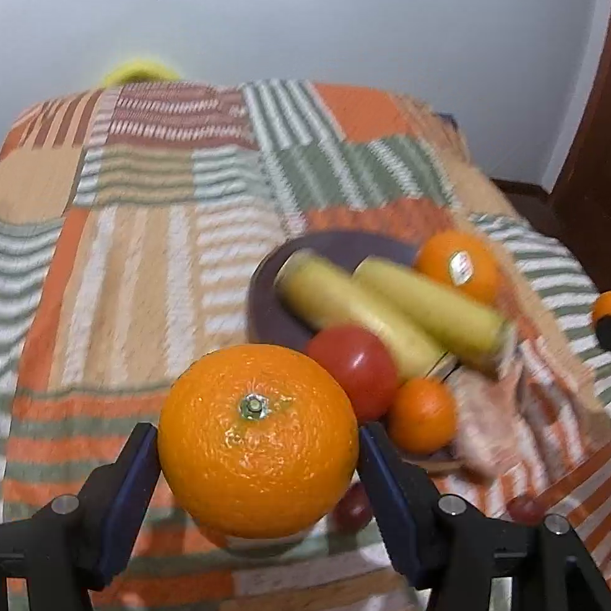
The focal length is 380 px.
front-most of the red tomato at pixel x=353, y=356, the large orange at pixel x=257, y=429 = The large orange.
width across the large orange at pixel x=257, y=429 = 5.7 centimeters.
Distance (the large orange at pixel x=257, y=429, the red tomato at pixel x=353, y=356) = 8.3 centimeters.
